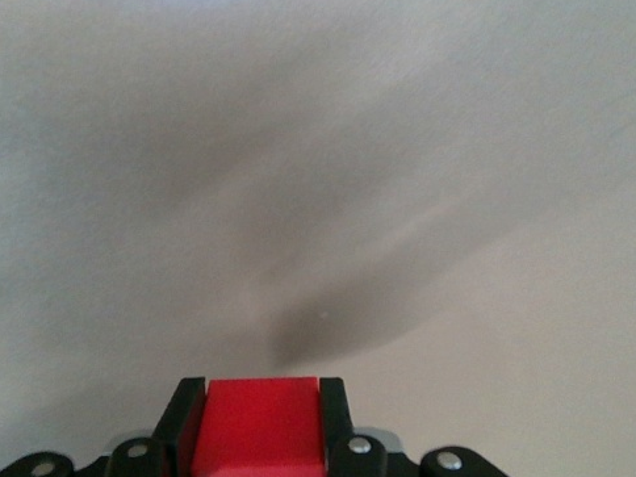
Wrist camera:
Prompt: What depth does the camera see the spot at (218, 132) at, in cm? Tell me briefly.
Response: The estimated depth of the spot at (218, 132) from the camera is 15.9 cm.

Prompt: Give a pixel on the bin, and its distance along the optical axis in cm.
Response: I don't see any bin in this image.

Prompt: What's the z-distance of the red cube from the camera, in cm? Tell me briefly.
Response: Along the camera's viewing axis, the red cube is 14.3 cm out.

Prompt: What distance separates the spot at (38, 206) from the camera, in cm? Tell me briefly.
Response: In camera coordinates, the spot at (38, 206) has a depth of 15.9 cm.

